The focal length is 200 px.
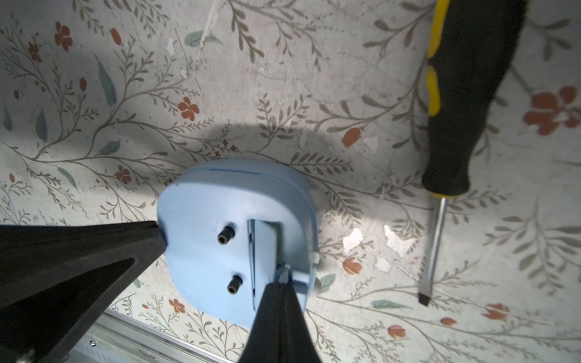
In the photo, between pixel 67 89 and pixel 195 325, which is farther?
pixel 195 325

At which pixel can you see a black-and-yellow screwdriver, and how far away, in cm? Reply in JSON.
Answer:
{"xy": [465, 94], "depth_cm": 7.5}

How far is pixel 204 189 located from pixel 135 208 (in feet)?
0.417

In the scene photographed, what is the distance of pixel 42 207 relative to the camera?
22.6 cm

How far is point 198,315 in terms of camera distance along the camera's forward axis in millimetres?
208

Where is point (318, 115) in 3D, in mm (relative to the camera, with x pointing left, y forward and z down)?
(-21, 115, -33)

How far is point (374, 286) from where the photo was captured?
0.141m

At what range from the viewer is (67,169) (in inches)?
7.56

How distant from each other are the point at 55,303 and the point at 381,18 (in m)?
0.204

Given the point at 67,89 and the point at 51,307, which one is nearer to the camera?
the point at 51,307

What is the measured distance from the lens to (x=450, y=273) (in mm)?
123

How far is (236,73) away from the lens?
0.120m

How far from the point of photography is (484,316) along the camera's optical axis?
12.6cm

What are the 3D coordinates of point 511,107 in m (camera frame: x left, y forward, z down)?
(-0.103, 0.091, -0.029)

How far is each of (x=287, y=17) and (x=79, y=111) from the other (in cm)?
17.9

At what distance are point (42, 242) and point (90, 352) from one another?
0.363 m

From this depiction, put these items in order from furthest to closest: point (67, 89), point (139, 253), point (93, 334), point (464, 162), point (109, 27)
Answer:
point (93, 334), point (67, 89), point (109, 27), point (139, 253), point (464, 162)

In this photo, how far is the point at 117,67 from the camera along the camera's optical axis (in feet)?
0.462
